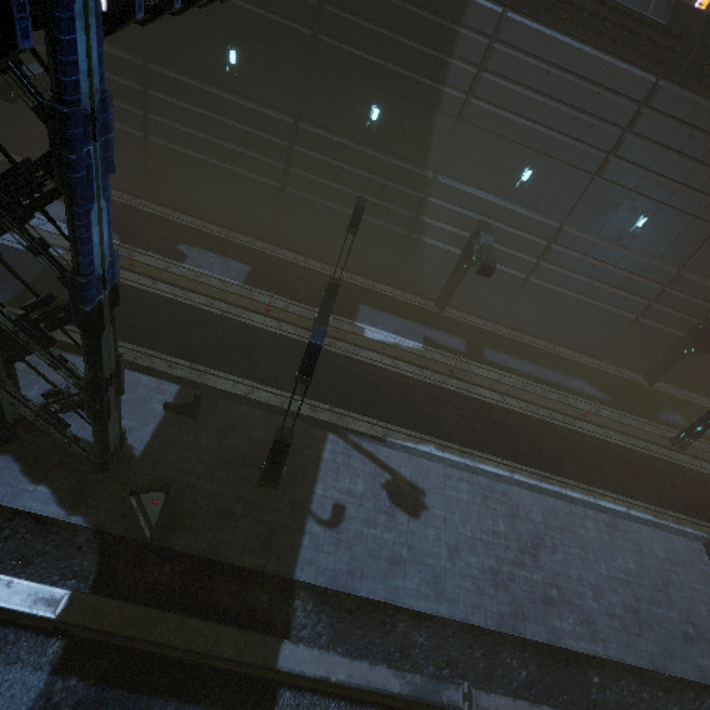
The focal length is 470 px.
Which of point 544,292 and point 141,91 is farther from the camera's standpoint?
point 544,292

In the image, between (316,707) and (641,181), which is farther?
(641,181)

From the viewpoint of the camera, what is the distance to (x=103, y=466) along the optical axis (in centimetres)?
1293

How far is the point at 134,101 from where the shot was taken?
19.5 metres

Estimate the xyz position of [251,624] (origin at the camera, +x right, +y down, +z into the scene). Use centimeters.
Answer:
(-266, 700, 1261)

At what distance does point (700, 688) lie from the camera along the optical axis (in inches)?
549

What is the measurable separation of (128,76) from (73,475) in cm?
1529

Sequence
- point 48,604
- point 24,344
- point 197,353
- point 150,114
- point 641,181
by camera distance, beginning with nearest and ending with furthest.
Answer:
point 24,344, point 48,604, point 197,353, point 641,181, point 150,114

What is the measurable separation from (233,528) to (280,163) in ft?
48.3

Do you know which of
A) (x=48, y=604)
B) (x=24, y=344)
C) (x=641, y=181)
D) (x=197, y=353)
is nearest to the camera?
(x=24, y=344)

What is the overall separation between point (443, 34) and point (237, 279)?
12117 millimetres

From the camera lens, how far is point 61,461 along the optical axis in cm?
1320

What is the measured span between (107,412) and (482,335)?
16.7m

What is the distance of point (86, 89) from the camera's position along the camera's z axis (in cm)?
692

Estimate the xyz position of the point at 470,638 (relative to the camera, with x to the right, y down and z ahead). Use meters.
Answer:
(3.29, 7.96, 13.32)

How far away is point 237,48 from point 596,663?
937 inches

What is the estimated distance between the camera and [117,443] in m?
13.4

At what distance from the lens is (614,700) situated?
1365 centimetres

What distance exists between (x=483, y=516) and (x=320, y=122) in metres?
16.2

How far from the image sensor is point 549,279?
21835 millimetres

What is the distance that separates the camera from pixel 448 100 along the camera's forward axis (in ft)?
57.6

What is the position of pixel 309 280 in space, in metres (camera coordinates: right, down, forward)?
(-2.07, -3.44, 21.96)
